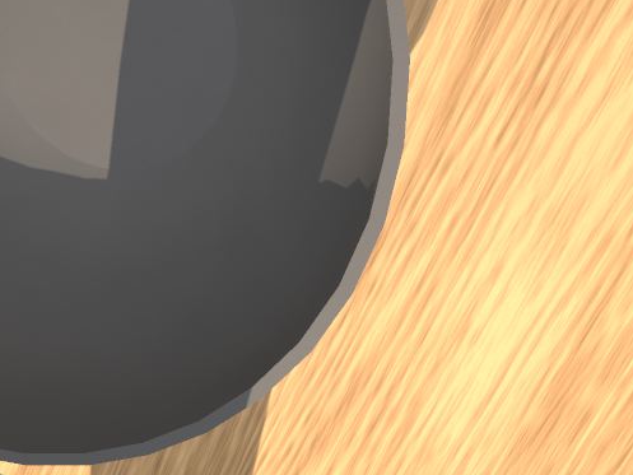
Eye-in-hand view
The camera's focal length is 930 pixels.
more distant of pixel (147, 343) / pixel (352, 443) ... pixel (352, 443)
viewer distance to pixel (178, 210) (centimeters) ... 24.9
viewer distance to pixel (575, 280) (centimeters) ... 23.8
